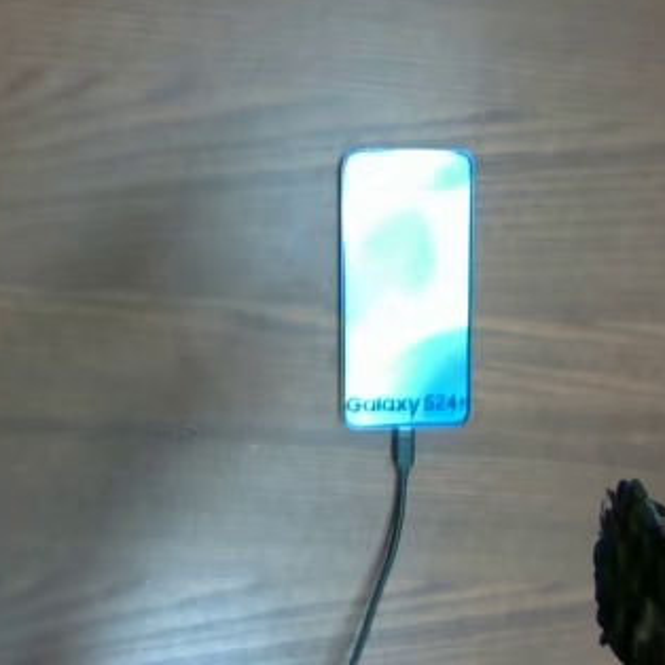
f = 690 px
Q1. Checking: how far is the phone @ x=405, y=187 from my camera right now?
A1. 39.0 cm

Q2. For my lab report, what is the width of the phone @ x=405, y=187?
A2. 7.5 cm

